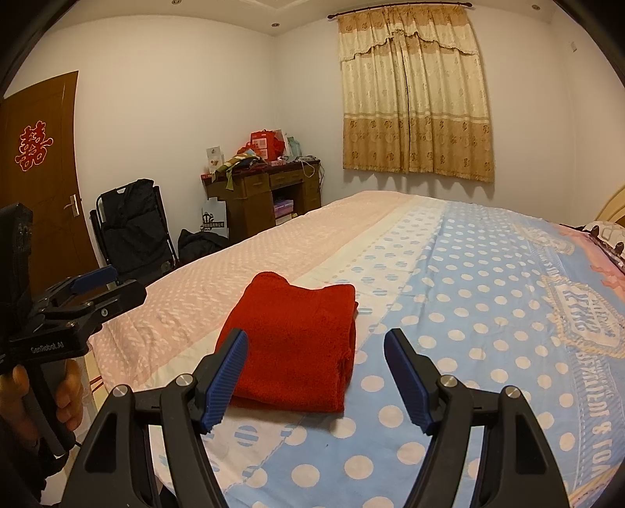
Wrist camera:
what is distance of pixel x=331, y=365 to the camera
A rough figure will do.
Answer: The camera is 25 centimeters from pixel x=331, y=365.
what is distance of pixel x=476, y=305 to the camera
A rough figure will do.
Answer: The camera is 40 centimeters from pixel x=476, y=305.
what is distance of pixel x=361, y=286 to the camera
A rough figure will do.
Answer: The camera is 51 centimeters from pixel x=361, y=286.
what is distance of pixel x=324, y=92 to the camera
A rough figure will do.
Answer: The camera is 215 centimeters from pixel x=324, y=92.
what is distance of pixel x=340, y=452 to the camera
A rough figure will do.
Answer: The camera is 20 centimeters from pixel x=340, y=452.
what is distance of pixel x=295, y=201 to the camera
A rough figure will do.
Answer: The camera is 248 centimeters from pixel x=295, y=201.
